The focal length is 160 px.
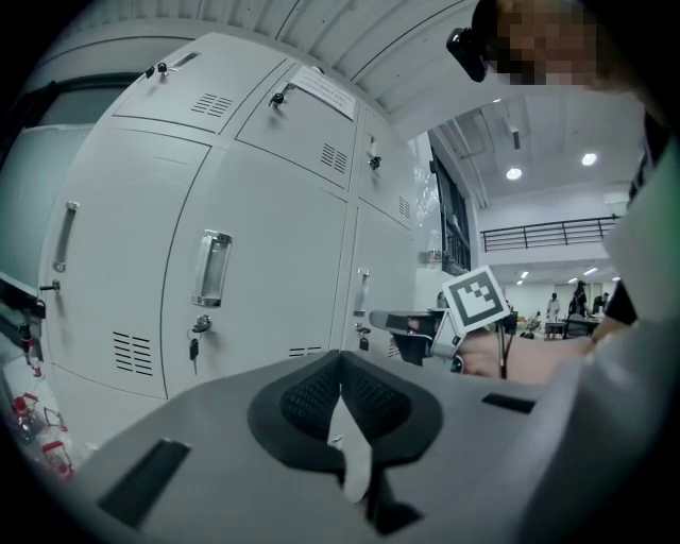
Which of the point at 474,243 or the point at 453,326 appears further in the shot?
the point at 474,243

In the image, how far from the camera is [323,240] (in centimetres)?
31.3

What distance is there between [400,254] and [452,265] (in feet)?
6.249

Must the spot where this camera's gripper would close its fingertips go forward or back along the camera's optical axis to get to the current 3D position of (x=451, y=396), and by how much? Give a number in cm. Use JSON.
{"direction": "back", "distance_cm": 6.2}

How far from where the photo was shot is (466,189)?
3.936 meters

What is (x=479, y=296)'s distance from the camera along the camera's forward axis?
14.8 centimetres

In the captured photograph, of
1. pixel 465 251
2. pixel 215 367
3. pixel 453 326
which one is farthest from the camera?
pixel 465 251

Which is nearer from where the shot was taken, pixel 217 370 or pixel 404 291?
pixel 217 370

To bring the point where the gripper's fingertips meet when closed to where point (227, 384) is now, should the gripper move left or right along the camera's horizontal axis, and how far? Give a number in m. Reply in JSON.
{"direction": "left", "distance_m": 0.059}

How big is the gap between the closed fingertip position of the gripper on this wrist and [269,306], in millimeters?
182

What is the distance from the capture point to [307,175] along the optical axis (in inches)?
11.68

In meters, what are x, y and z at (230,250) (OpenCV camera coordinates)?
(-0.163, -0.033, 0.215)

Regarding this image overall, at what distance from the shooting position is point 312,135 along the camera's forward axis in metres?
0.305

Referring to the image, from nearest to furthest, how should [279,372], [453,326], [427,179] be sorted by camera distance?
[279,372]
[453,326]
[427,179]

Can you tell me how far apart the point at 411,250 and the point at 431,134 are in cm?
416.4

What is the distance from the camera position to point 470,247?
4179mm

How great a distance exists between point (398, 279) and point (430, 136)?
431.3cm

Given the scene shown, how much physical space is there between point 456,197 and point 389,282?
525.9 centimetres

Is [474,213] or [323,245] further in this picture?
[474,213]

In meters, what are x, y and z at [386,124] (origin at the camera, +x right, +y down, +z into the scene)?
(0.193, -0.588, 0.494)

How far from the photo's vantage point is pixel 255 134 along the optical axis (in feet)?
0.757

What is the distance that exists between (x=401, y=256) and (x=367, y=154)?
0.325m

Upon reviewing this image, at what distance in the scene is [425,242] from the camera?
71.1 centimetres

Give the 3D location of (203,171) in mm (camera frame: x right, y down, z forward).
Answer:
(-214, -160, 186)

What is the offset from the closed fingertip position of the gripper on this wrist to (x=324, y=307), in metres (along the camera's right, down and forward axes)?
(-0.034, 0.017, 0.199)

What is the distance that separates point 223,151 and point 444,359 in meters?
0.459

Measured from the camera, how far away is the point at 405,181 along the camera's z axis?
526 mm
